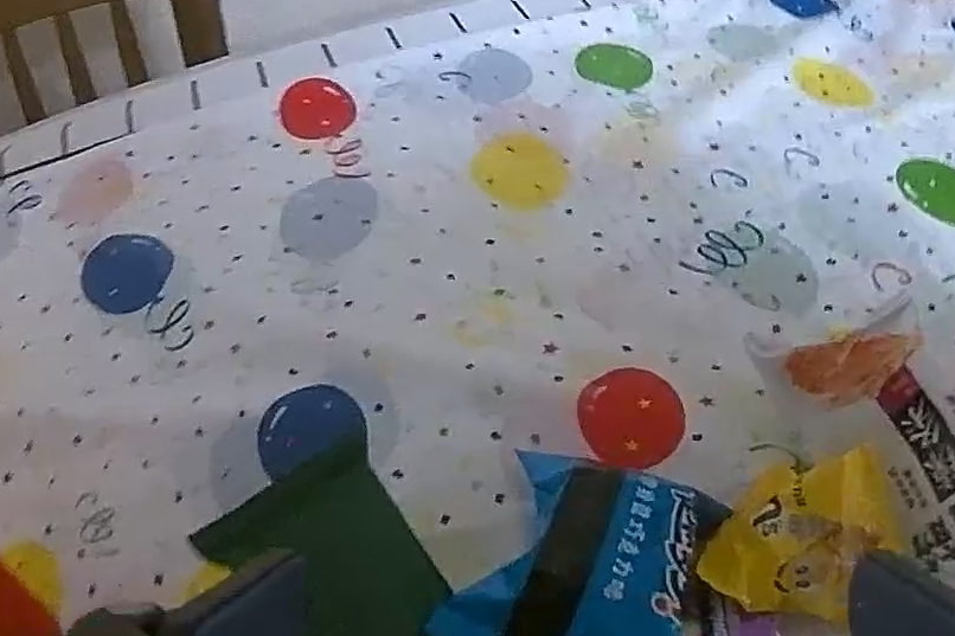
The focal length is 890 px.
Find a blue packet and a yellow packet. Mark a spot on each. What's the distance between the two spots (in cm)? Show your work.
Blue packet: pixel (582, 618), depth ≈ 21.1 cm
Yellow packet: pixel (799, 527), depth ≈ 22.8 cm
Offset across the image ≈ 6.0 cm
Depth offset = 22.8 - 21.1 = 1.7 cm
Distance = √(offset across the image² + depth offset²) = √(6.0² + 1.7²) = 6.2 cm
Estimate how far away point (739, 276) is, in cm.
33.7
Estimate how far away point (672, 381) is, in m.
0.301
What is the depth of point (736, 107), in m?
0.412
